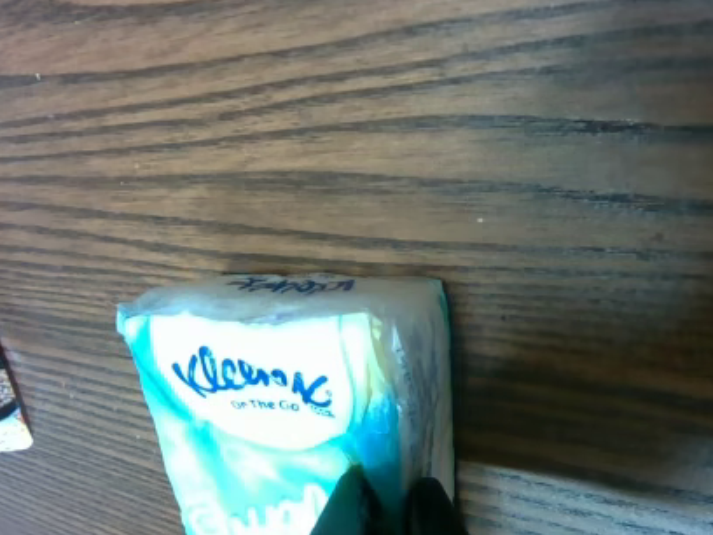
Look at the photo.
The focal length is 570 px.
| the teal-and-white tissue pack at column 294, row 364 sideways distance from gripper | Left 17 mm |
